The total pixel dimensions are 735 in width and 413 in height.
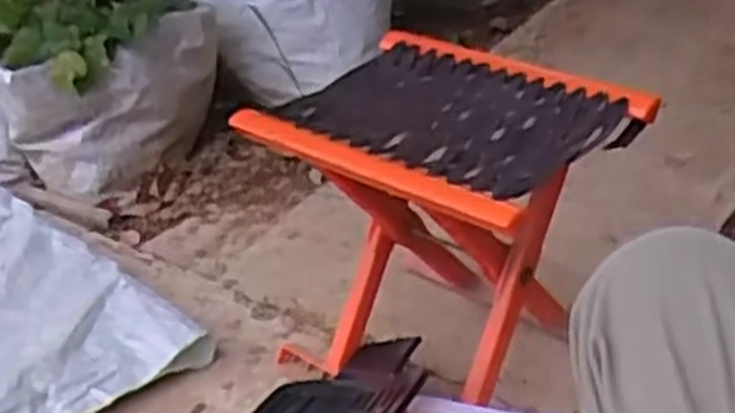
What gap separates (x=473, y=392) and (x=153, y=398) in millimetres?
364

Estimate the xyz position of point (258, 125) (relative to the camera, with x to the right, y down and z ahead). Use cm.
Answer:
(-10.6, -7.9, 93.4)

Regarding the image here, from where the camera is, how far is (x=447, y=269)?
1152 mm

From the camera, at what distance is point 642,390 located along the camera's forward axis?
1.635 feet

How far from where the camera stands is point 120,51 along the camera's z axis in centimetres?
151.9

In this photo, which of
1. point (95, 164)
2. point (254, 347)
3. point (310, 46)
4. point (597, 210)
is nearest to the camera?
point (254, 347)

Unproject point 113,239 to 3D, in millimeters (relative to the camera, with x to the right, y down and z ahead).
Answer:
(-377, 48, 1434)

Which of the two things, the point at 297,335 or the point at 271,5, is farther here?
the point at 271,5

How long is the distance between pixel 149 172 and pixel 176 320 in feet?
1.409

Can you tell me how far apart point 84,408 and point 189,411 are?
0.383ft

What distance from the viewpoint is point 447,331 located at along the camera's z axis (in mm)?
1160

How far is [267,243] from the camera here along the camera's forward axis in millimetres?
1354

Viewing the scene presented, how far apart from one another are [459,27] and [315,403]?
114.4 cm

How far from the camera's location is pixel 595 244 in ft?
4.020

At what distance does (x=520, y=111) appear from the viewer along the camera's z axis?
90.8 centimetres

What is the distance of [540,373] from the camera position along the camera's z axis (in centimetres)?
107.4

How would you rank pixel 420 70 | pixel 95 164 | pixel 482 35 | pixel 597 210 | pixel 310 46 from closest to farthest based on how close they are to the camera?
pixel 420 70, pixel 597 210, pixel 95 164, pixel 310 46, pixel 482 35

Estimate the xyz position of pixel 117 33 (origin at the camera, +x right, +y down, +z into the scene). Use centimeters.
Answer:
(-39.4, -27.3, 150.8)

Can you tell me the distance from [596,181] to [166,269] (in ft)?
2.008

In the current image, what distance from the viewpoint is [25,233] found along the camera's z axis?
4.680 feet

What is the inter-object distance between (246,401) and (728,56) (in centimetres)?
96.8

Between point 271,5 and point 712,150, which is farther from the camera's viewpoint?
point 271,5
